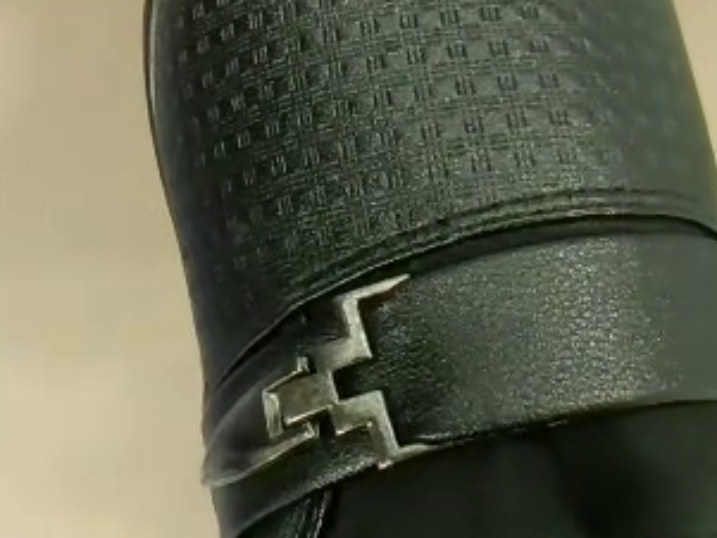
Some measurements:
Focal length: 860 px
- What's the distance from my viewpoint to the surface at (263, 210) in cm? A rough figure will do.
- 12 cm
- How far from the surface at (487, 393) is the surface at (570, 393) in cm? A rough figure will do.
- 1 cm
- What's the distance from my viewpoint to the surface at (501, 434) in cm? A rough figure will do.
- 10 cm
- distance camera the surface at (494, 24)
Answer in cm. A rough figure will do.
- 11 cm
- Tell me how far into the scene the surface at (499, 463) sits, measured from the camera. Answer in cm. A rough figure will do.
- 10 cm
- depth of the surface at (487, 393)
Answer in cm. A rough figure will do.
- 10 cm
